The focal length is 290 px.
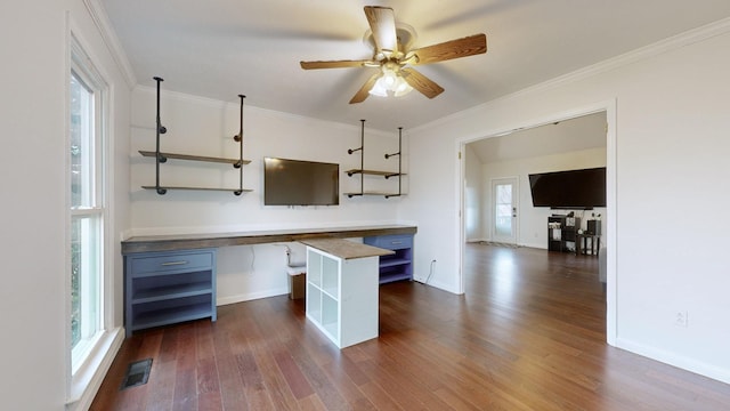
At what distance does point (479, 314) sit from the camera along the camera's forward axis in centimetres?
311

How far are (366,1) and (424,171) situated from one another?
286 cm

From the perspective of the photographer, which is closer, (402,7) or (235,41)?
(402,7)

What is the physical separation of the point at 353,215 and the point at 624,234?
307 cm

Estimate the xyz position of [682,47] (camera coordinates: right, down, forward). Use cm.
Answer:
(225, -112, 208)

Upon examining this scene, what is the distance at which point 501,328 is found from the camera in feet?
9.09

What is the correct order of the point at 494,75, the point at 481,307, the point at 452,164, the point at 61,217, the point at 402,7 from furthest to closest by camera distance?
the point at 452,164 → the point at 481,307 → the point at 494,75 → the point at 402,7 → the point at 61,217

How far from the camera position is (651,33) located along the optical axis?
6.67 feet

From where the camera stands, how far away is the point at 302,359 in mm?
2230

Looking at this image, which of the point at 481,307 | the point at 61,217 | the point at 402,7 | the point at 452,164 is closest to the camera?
the point at 61,217

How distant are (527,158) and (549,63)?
612 cm

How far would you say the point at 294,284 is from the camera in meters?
3.60

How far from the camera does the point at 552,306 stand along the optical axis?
131 inches

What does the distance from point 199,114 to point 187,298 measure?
2010mm

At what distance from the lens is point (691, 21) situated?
190cm

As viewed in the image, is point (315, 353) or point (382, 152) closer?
point (315, 353)

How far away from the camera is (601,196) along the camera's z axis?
6371 mm

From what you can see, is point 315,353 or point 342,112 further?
point 342,112

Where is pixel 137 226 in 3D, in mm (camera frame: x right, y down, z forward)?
(-2322, 215, 2986)

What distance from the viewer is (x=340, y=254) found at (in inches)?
96.4

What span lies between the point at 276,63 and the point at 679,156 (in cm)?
315

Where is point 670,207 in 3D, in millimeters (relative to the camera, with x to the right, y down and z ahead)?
(2240, 13, 2148)

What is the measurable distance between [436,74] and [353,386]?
8.48ft
